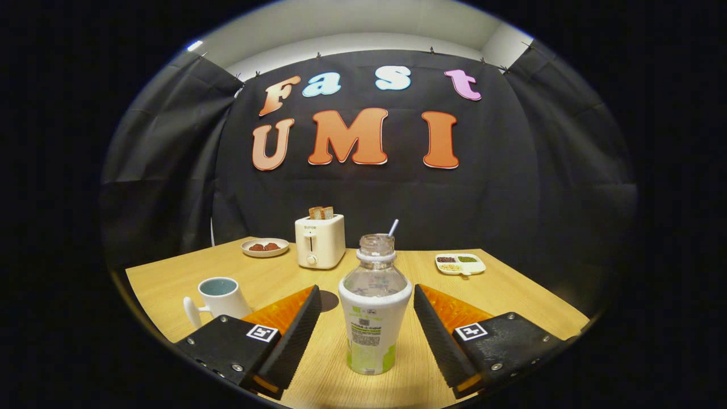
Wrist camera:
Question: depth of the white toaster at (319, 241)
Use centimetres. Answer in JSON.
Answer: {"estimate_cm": 44.8}

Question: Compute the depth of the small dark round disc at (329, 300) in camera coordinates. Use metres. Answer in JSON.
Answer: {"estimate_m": 0.311}

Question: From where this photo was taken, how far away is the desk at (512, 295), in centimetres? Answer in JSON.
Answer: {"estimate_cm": 27.0}

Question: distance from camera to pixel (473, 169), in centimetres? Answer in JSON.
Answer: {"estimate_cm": 64.7}

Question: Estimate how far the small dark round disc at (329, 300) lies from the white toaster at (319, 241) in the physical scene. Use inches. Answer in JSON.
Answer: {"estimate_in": 7.2}

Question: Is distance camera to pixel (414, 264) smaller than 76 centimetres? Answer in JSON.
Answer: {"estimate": true}

